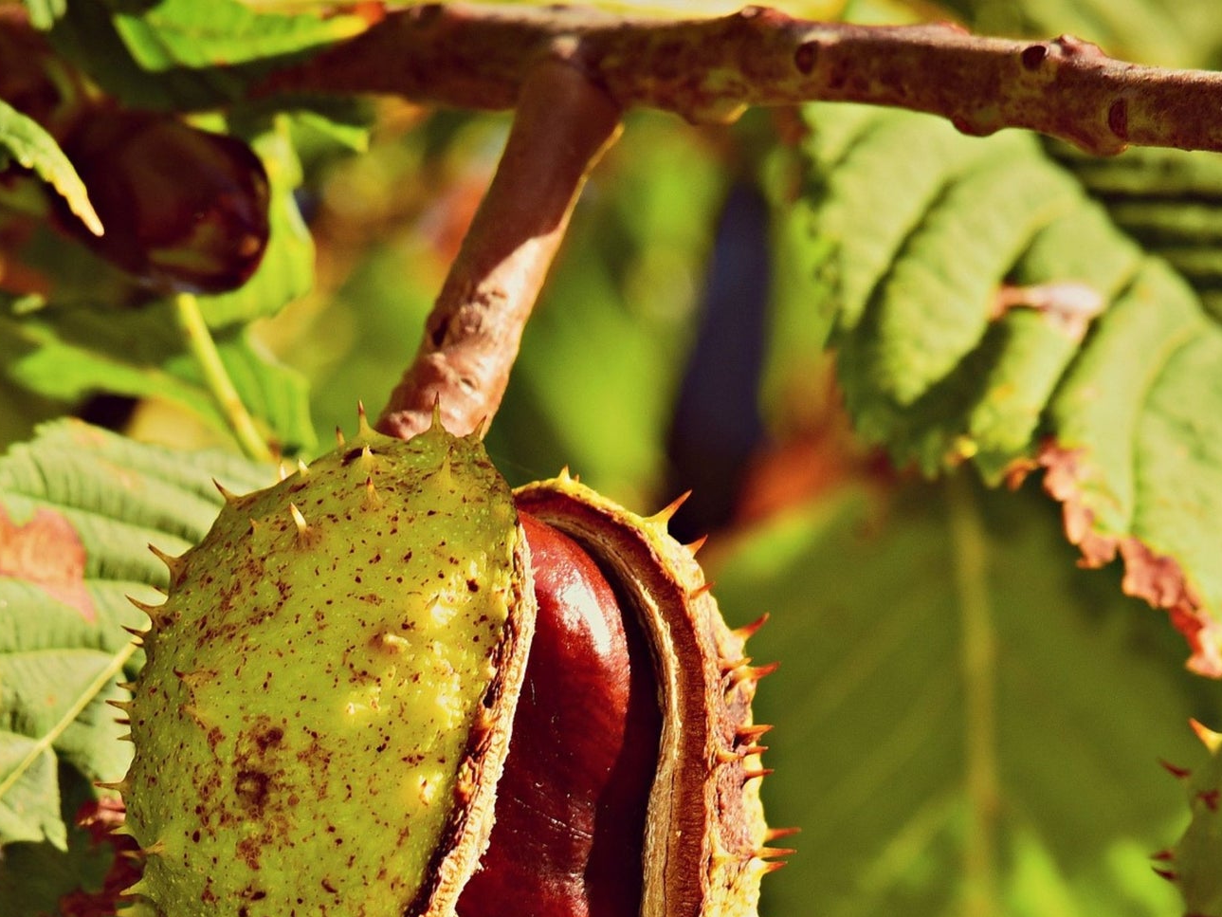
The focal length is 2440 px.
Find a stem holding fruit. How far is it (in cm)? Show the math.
Pixel: (505, 255)
Edges: (411, 436), (584, 77)
Apparent size = sqrt((584 - 411)^2 + (436 - 77)^2) = 399 px
Real size ≈ 3.0 cm
Depth = focal length * real size / apparent size = 2440 * 3.0 / 399 = 18.3 cm
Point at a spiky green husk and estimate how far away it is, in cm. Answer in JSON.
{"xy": [678, 825], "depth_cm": 18.7}
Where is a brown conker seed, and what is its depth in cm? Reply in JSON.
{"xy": [549, 828], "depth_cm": 18.3}
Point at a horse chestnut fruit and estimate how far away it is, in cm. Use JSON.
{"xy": [441, 807], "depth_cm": 16.9}
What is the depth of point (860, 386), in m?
0.228
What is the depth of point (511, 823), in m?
0.182
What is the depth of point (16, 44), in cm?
21.3
